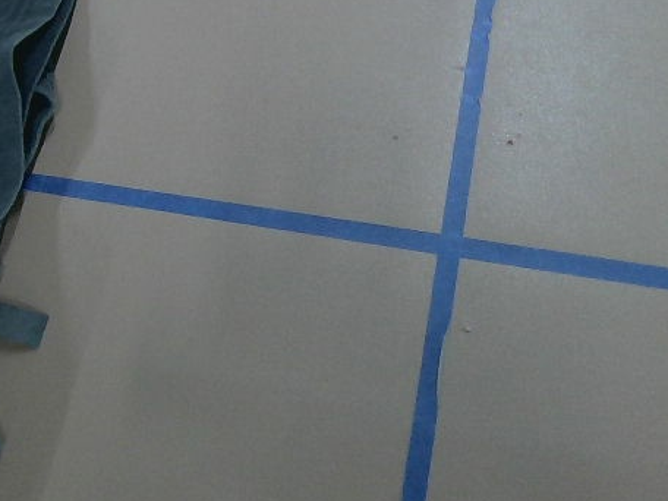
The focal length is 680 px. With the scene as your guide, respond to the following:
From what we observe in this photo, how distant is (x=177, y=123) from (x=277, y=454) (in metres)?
0.173

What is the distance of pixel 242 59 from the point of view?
358 millimetres

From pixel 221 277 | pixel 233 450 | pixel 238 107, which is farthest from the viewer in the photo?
pixel 238 107

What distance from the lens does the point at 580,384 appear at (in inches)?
11.58

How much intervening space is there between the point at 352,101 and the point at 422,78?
3.8 cm

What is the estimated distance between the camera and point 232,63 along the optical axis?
35.7 centimetres

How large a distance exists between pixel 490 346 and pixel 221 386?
0.119 metres

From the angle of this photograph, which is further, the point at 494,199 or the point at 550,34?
the point at 550,34

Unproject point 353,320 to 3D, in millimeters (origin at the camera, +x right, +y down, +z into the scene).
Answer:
(9, 31, 308)

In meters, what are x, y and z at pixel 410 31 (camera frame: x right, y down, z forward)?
(0.040, -0.116, 0.357)

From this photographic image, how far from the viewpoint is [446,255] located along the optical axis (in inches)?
12.42

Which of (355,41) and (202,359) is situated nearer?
(202,359)

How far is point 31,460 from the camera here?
29.4cm

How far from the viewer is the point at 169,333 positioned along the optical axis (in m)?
0.310

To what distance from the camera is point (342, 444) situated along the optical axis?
291 mm

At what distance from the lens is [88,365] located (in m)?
0.307

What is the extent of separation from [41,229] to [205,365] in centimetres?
11.2

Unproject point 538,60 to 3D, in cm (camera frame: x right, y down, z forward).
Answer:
(10.3, -9.6, 34.7)

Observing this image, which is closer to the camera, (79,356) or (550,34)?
(79,356)

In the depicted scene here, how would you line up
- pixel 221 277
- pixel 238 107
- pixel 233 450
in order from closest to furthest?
pixel 233 450 → pixel 221 277 → pixel 238 107

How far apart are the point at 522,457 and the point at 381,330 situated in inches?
3.01

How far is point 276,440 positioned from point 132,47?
0.224m

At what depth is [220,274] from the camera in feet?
1.044
